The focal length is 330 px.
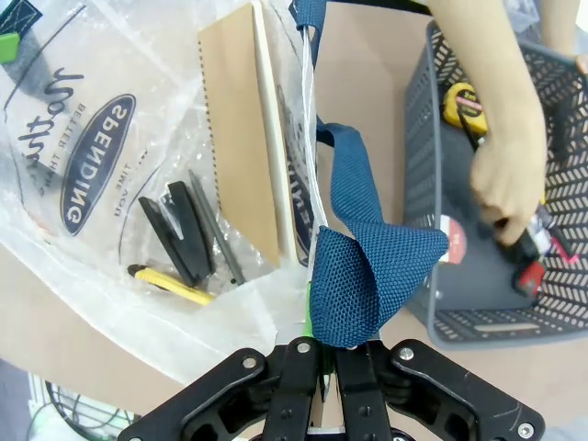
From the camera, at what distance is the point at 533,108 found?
8.96 inches

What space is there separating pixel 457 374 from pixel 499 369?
13.80 inches

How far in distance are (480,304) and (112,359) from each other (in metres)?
0.467

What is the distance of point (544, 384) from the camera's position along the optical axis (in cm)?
33.1

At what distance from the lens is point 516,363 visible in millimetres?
339

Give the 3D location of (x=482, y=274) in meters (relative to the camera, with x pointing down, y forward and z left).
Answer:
(0.057, 0.363, -0.224)

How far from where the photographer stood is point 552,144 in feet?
1.146

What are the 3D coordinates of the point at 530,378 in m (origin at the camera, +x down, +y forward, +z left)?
(0.199, 0.334, -0.306)

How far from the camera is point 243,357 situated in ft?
0.340

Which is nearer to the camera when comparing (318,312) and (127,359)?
(318,312)

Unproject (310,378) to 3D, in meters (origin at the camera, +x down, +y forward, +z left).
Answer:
(0.046, 0.094, -0.003)

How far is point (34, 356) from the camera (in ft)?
1.195

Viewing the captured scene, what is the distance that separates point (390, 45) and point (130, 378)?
1.811 feet

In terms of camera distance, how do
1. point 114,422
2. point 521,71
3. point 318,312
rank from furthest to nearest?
point 114,422, point 521,71, point 318,312

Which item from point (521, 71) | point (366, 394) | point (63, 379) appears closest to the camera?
point (366, 394)

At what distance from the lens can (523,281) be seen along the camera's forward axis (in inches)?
13.63

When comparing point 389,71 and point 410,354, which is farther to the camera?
point 389,71

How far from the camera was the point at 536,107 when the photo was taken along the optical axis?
0.227m

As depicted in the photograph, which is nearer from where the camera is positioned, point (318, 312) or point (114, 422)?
point (318, 312)

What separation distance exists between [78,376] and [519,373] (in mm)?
589

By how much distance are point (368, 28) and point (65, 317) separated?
1.874ft

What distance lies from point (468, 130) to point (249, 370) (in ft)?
1.242

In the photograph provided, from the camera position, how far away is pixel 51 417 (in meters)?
0.762
